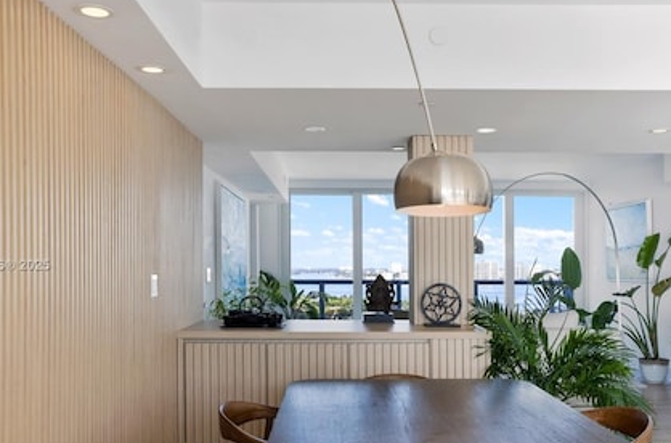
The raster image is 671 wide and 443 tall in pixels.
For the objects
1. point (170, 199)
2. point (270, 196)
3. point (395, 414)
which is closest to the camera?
point (395, 414)

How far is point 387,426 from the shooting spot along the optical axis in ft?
7.27

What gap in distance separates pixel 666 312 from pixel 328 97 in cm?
560

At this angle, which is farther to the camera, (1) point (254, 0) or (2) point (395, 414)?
(1) point (254, 0)

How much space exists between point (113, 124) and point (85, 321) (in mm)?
899

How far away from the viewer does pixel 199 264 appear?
14.8ft

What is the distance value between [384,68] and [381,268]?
5.87m

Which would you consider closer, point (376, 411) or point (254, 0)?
point (376, 411)

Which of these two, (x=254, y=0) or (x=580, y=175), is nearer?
(x=254, y=0)

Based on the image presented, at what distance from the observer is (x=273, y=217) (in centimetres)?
881

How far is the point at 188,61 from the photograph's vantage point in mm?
2875

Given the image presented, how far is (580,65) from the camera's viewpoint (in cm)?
309

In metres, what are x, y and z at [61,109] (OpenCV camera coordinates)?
(-1.00, -0.40, 2.35)

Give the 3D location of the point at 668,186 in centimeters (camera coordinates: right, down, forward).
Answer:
(375, -38, 691)

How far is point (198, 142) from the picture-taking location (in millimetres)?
4446

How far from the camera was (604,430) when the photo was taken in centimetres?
213

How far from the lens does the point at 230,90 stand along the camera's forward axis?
10.5 ft

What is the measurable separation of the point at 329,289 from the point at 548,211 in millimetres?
3404

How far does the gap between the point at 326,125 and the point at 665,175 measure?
4.22 metres

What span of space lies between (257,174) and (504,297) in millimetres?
4507

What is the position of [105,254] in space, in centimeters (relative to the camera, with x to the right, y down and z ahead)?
(-99, 15, 272)

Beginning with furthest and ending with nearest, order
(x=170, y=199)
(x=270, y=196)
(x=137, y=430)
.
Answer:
(x=270, y=196) > (x=170, y=199) > (x=137, y=430)

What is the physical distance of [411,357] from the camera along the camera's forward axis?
153 inches
